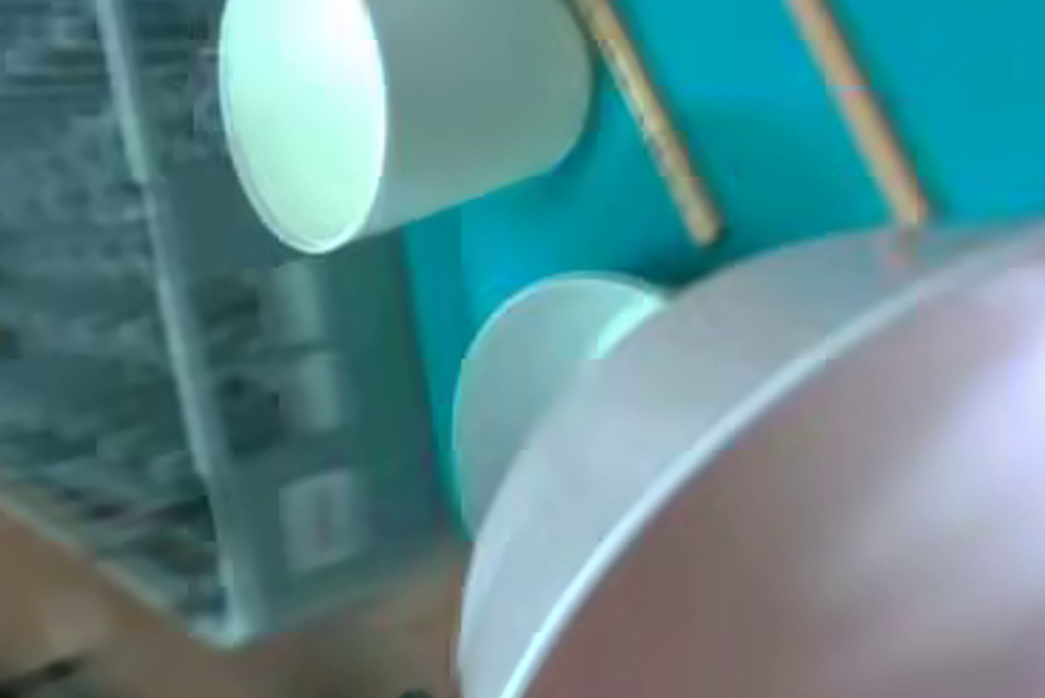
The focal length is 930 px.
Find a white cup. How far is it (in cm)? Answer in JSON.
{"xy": [400, 58], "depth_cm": 21.4}
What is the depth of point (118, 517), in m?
0.476
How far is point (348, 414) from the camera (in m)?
0.332
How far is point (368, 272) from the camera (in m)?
0.332
